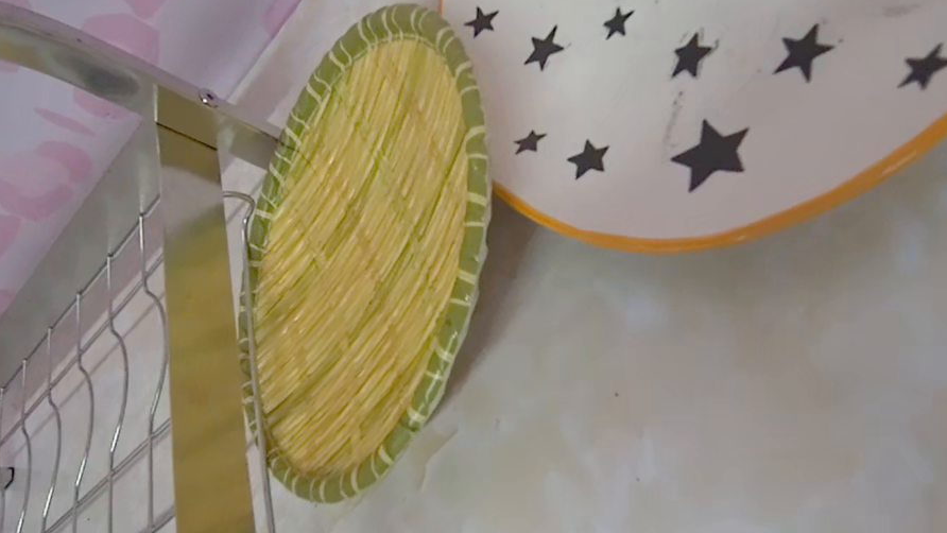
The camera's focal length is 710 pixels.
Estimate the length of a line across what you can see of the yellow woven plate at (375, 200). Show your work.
Physical size ≈ 17.2 cm
Edge pixels: (319, 501), (410, 6)
Apparent size = √((410 − 319)² + (501 − 6)²) = 503 px
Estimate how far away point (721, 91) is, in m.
0.204
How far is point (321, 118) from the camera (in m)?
0.325
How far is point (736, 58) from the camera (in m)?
0.203
